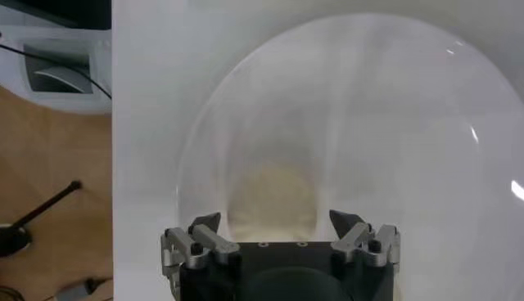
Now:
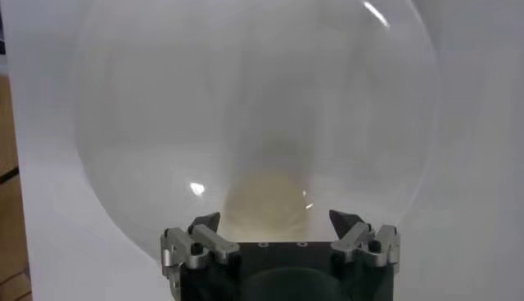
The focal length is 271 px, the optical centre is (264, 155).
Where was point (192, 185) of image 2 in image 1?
hidden
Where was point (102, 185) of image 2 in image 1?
hidden
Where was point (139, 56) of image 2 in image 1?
[239, 142]
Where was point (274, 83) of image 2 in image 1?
[366, 167]
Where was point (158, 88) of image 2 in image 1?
[253, 171]
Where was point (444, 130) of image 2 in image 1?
out of view
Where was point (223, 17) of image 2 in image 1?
[321, 106]
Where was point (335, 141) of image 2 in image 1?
[424, 224]
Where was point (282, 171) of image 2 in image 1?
hidden
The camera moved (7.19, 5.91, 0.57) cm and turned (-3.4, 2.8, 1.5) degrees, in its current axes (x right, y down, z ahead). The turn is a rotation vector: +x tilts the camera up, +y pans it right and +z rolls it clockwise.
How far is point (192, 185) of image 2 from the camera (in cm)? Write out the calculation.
Match in image 1: hidden, so can't triangulate
Estimated depth ≈ 25.3 cm
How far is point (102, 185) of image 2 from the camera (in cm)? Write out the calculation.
Match in image 1: hidden, so can't triangulate
Estimated depth ≈ 23.2 cm
